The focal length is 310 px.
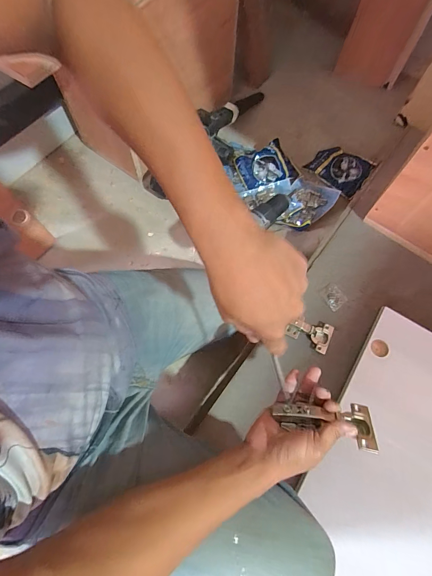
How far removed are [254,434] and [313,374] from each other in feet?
0.359

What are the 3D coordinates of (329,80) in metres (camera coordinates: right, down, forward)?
(0.398, -0.731, 1.089)

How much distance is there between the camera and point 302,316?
0.630 meters

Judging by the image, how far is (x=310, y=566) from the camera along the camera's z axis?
0.325 meters

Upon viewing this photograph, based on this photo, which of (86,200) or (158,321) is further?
(86,200)

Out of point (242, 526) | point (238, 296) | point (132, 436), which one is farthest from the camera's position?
point (132, 436)

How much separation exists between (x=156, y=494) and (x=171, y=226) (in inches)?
25.60

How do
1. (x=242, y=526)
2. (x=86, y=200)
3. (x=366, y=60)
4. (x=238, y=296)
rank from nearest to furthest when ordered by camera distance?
1. (x=238, y=296)
2. (x=242, y=526)
3. (x=86, y=200)
4. (x=366, y=60)

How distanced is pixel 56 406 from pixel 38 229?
618 millimetres

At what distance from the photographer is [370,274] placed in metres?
0.678

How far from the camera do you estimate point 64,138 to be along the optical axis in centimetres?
90.7

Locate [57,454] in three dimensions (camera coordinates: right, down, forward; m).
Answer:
(-0.157, 0.166, 0.307)

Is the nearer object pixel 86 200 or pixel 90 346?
pixel 90 346

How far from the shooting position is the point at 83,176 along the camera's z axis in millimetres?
930

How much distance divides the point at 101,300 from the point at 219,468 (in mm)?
277

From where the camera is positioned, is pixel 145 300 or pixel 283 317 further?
pixel 145 300

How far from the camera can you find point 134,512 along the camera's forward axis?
0.968 feet

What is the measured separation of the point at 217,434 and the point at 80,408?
29.6 centimetres

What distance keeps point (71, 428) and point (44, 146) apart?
0.877 meters

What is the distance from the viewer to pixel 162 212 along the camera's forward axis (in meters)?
0.856

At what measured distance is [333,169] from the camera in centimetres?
89.6

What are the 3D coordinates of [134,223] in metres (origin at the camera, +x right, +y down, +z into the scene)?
(-0.225, -0.178, 0.857)

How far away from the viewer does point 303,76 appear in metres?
1.105
